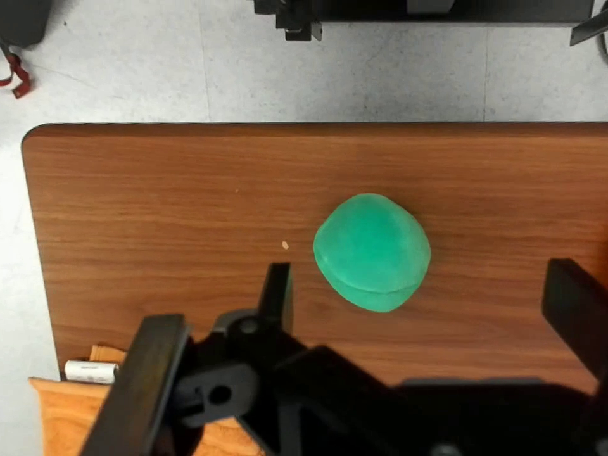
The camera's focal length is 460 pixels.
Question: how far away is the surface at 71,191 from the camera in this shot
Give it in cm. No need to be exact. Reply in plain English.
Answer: Looks like 34 cm.

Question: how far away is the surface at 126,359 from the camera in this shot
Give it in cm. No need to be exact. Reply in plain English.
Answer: Looks like 10 cm.

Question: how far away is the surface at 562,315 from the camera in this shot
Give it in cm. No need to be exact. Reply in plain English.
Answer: Looks like 14 cm.

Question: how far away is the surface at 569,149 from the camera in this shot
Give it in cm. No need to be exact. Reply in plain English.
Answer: Looks like 27 cm.

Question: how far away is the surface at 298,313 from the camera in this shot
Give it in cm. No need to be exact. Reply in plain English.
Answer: Looks like 33 cm.

